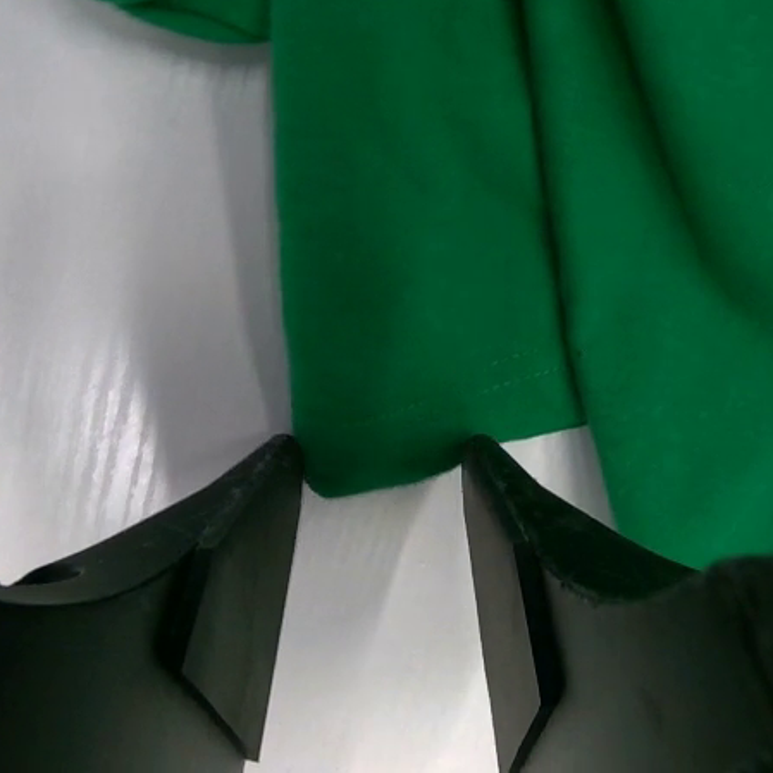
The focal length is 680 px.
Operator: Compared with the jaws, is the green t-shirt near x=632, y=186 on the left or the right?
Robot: My answer: right.
